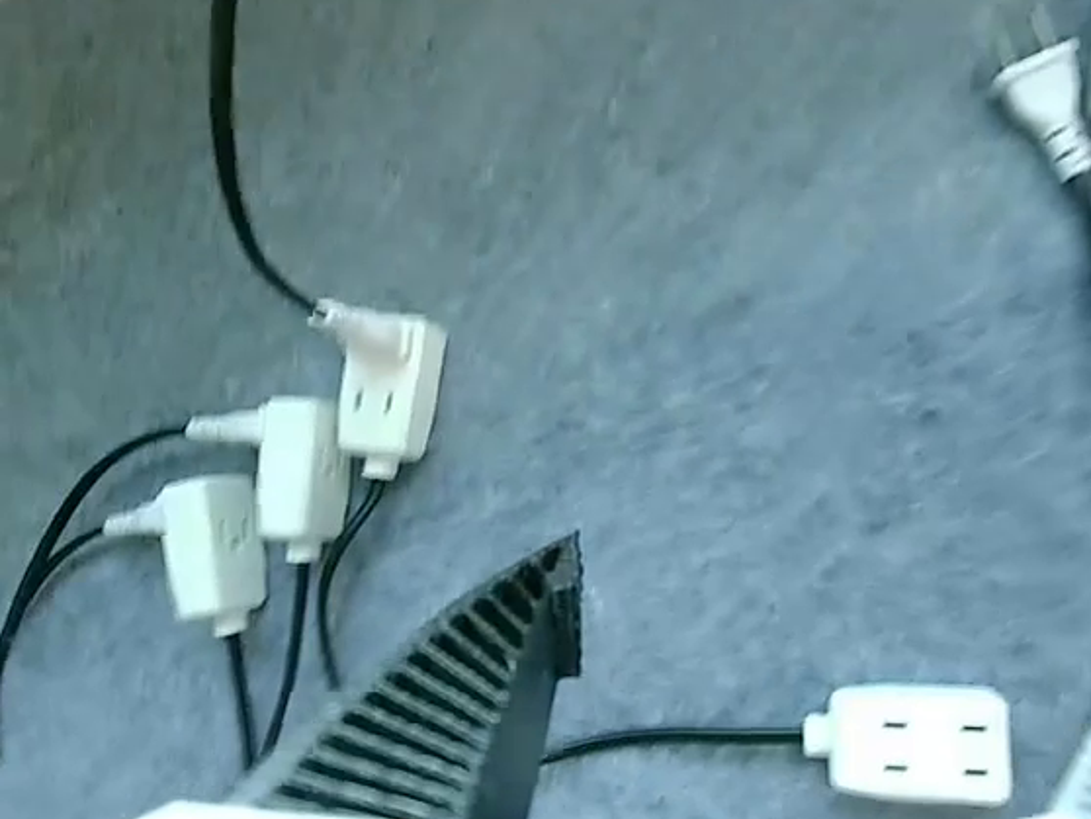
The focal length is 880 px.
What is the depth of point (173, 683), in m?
0.343
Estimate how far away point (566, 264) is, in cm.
31.7
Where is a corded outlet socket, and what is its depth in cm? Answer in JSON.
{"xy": [908, 741], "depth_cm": 25.1}
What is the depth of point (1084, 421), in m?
0.267
